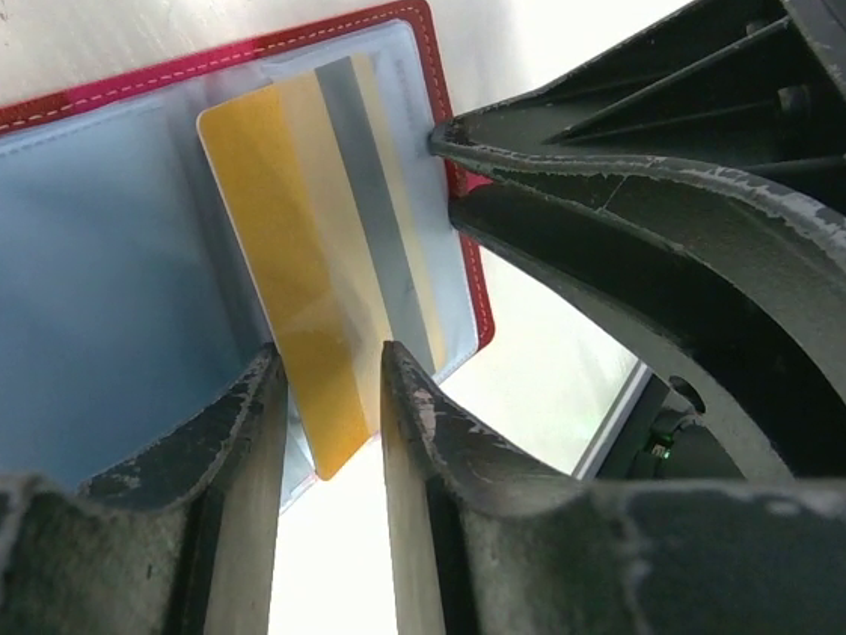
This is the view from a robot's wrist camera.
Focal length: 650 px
### In the picture, is moving to the yellow credit card at (293, 228) from the centre a move towards or away from the left edge?
Options: away from | towards
towards

### Which border of the frame, right or left, lies nearest the yellow credit card at (293, 228)?
Options: left | right
left

